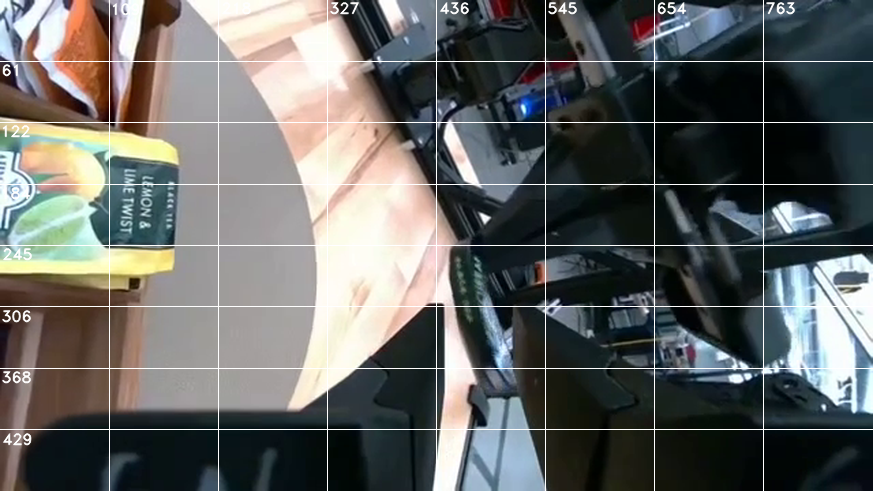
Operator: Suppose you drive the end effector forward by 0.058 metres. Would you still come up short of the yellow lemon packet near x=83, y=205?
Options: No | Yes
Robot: Yes
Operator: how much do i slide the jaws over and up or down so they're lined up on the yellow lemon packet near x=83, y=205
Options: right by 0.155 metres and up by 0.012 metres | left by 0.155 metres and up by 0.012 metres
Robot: left by 0.155 metres and up by 0.012 metres
